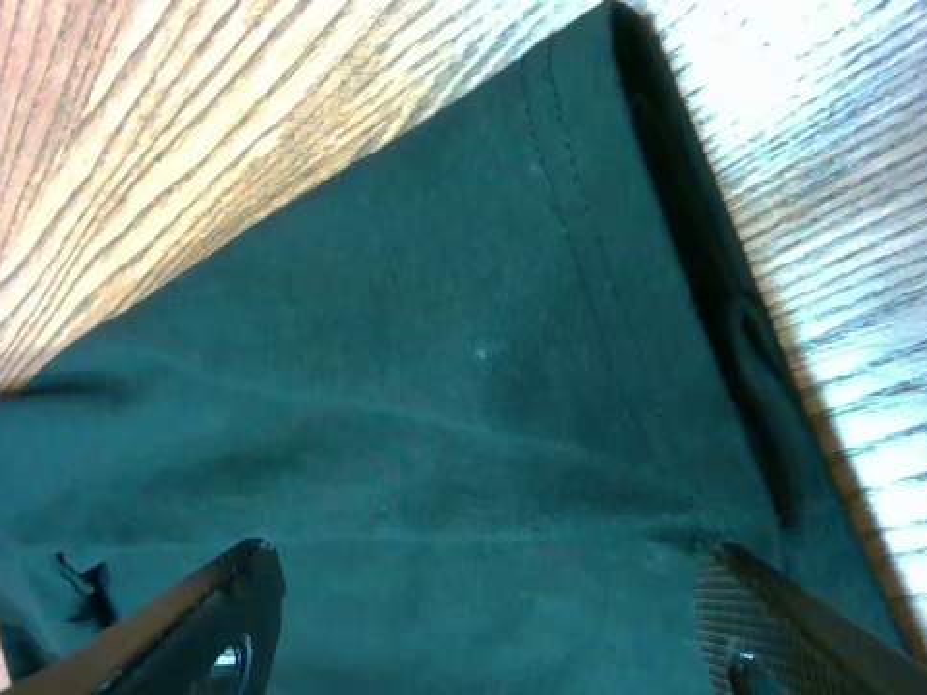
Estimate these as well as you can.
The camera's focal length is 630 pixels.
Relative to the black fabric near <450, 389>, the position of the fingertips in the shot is lower.
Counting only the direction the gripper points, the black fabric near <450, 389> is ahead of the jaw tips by 7.5 cm.
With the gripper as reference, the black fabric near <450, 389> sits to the left.
